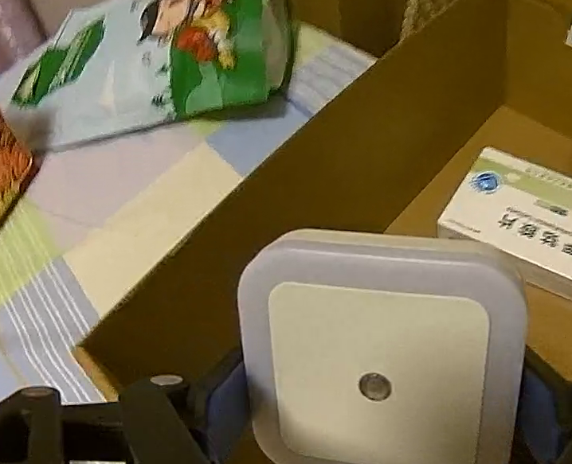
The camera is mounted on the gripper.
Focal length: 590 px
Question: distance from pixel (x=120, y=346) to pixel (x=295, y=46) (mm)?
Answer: Roughly 342 millimeters

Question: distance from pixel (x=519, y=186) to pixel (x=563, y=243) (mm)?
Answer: Roughly 48 millimeters

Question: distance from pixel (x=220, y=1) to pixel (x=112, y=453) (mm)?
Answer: Roughly 406 millimeters

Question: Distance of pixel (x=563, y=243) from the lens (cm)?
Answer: Roughly 31.0 centimeters

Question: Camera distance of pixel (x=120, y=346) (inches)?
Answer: Roughly 9.5 inches

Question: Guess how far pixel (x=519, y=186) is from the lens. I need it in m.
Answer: Roughly 0.339 meters

